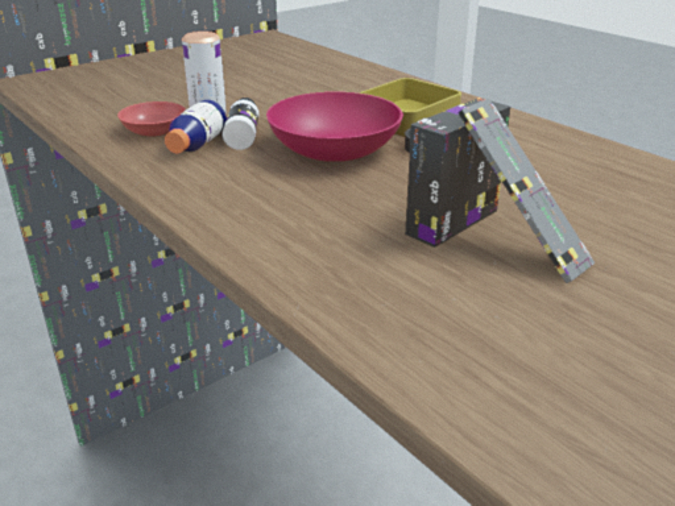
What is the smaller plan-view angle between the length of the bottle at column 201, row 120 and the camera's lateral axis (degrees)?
About 72°
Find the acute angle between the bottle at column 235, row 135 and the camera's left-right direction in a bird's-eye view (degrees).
About 89°
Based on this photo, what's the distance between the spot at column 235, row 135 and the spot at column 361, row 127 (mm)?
About 184 millimetres
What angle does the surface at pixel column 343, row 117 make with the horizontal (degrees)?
About 45°
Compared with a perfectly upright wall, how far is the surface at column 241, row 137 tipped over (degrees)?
About 0°
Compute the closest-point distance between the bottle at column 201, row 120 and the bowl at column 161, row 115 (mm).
About 12 millimetres
